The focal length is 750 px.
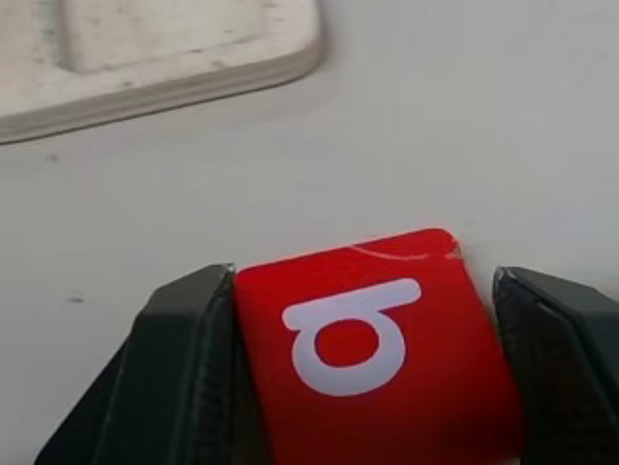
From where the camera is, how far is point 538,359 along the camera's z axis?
8.3cm

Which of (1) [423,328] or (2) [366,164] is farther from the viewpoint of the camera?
(2) [366,164]

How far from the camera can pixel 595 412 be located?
69 millimetres

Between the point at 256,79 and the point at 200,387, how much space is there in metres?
0.06

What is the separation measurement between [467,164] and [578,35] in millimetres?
33

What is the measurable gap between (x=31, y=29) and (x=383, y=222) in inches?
2.48

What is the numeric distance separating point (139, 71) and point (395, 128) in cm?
4.0

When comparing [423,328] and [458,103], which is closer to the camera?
[423,328]

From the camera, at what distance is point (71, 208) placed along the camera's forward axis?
4.29 inches

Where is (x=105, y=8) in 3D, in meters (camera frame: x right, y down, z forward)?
(-0.034, -0.037, 0.124)

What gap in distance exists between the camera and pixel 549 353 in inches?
3.14

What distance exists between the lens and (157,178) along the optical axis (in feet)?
0.36

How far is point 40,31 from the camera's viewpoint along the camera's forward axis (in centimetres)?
11.7

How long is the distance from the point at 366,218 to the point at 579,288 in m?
0.03

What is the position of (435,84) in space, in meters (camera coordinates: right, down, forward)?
(0.020, -0.023, 0.119)

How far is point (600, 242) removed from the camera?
10.9 centimetres

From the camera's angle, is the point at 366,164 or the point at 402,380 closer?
the point at 402,380

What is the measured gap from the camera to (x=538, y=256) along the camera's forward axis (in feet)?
0.35

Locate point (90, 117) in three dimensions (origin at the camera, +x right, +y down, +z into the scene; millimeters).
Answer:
(-33, -18, 113)

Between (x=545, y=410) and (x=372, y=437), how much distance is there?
0.02m

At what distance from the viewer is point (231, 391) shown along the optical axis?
8.7 centimetres
